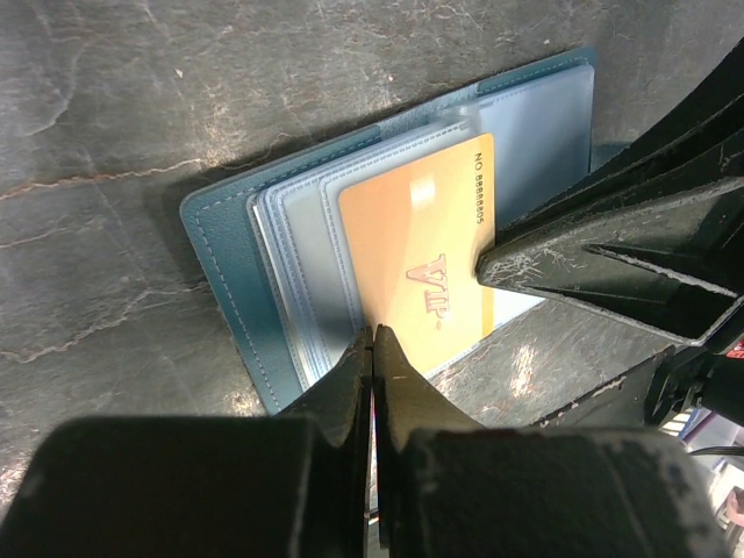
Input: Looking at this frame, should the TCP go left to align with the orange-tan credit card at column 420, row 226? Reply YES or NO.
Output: NO
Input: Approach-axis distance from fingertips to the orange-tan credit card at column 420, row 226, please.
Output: Approx. 0.024 m
